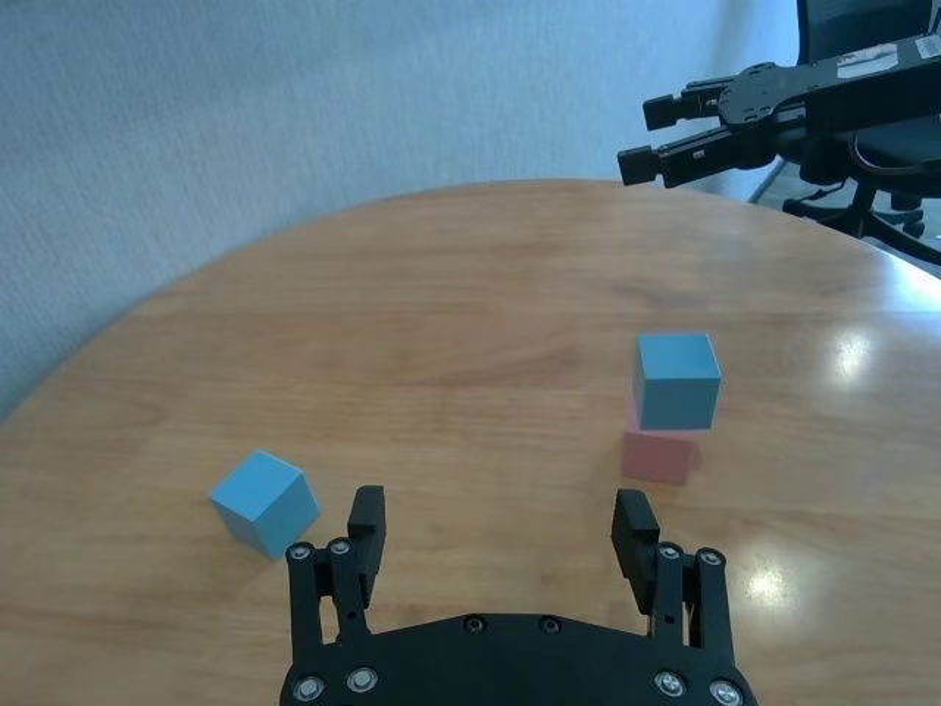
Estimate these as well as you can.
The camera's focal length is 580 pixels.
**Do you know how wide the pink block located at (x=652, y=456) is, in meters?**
0.030 meters

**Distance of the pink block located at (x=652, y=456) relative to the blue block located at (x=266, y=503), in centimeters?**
16.7 centimeters

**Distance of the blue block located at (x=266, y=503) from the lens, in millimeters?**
240 millimeters

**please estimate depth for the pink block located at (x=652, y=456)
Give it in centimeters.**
25.5 centimeters

